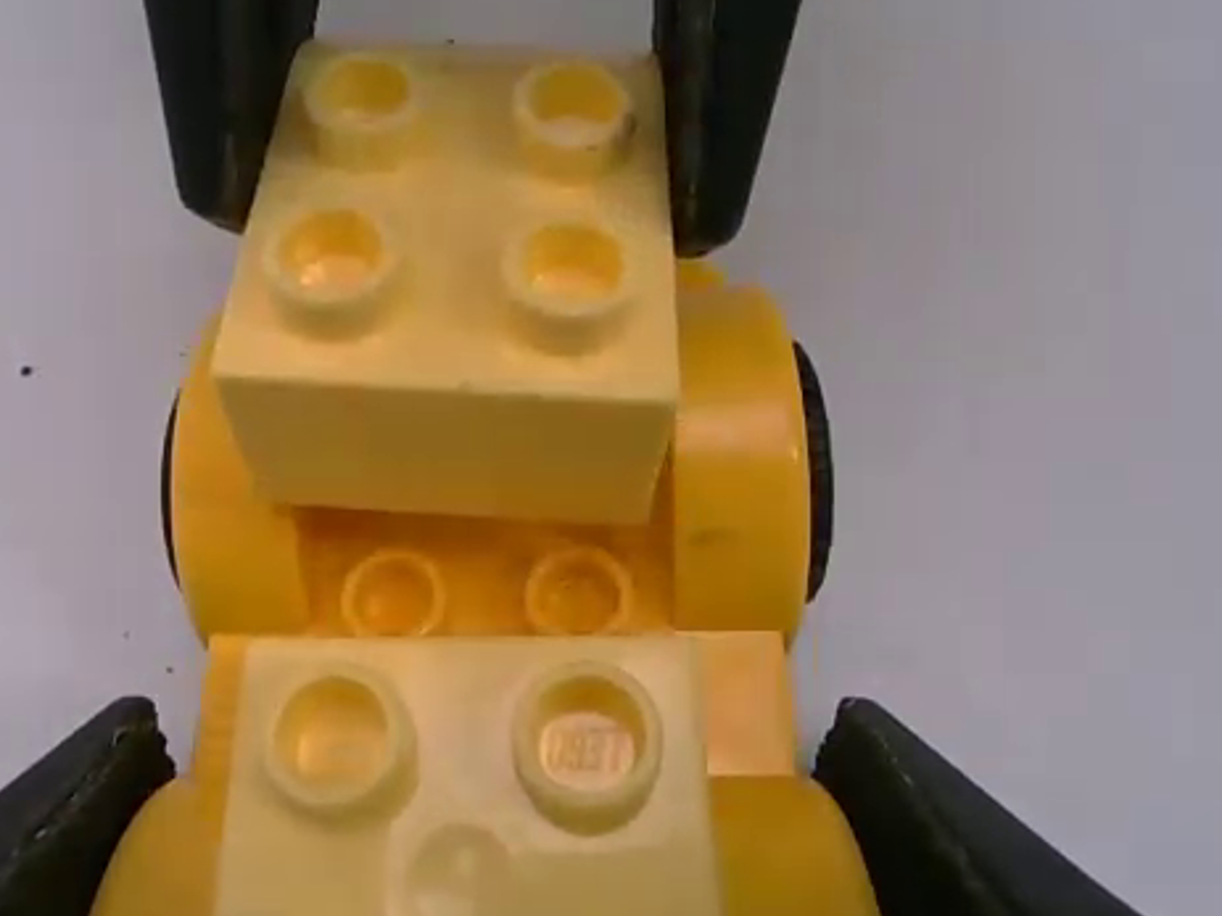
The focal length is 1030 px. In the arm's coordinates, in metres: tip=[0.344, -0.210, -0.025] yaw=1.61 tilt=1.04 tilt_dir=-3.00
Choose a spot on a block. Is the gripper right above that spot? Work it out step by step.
Block: pixel (450, 323)
Where the gripper would land: (482, 761)
Error right in the picture ≈ 0.005 m, after correcting for the viewing angle (in raw pixels, the point is left of the landing spot)
Error up in the picture ≈ 0.021 m
Picture right, in the arm's axes = (cos(yaw), sin(yaw)) = (cos(1.61), sin(1.61)) = (-0.039, 0.999)
Picture up, in the arm's axes = (-sin(yaw), cos(yaw)) = (-0.999, -0.039)
Move = error right × picture right + error up × picture up = 0.005 × (-0.039, 0.999) + 0.021 × (-0.999, -0.039) = (-0.021, 0.004) m
Target = tip + move = (0.344, -0.210) + (-0.021, 0.004) = (0.323, -0.206) m
Distance to move = √((-0.021)² + 0.004²) = 0.021 m
Lined up (within 0.02 m)? 0.021 ≥ 0.02, so no
